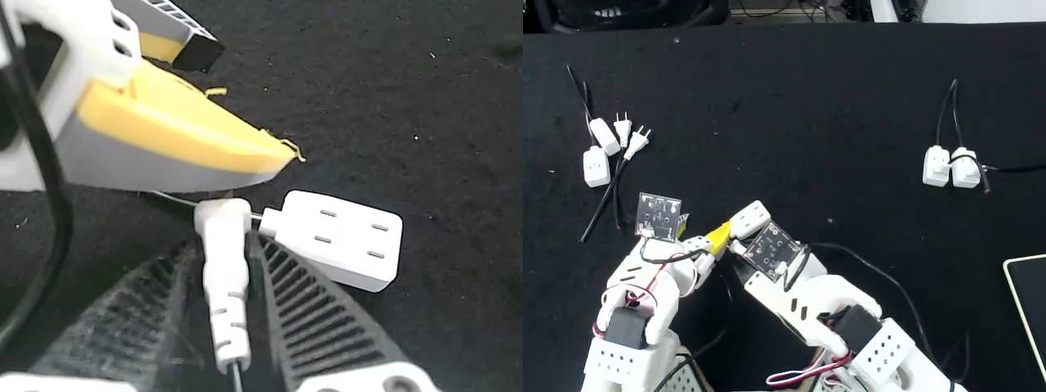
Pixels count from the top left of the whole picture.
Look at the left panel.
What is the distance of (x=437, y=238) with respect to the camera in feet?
0.686

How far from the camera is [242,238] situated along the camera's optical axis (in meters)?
0.117

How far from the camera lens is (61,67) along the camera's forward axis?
0.076 m

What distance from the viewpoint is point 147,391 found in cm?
7.7

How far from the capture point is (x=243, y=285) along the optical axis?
111 mm

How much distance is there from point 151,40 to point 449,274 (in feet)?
0.507

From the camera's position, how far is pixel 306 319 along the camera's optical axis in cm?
9.4

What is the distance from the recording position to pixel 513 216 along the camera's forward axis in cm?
21.9

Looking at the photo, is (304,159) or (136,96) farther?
(304,159)

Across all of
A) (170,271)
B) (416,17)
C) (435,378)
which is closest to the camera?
(170,271)

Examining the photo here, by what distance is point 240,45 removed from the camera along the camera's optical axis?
243 mm

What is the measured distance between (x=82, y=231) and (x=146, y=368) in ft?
0.405

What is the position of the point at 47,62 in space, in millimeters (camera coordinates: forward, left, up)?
(76, 36, 22)

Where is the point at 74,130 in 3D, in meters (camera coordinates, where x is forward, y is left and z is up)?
(0.081, 0.033, 0.012)

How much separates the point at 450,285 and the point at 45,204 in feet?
0.575

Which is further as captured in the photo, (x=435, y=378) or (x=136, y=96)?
(x=435, y=378)

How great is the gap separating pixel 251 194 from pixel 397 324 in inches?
3.19
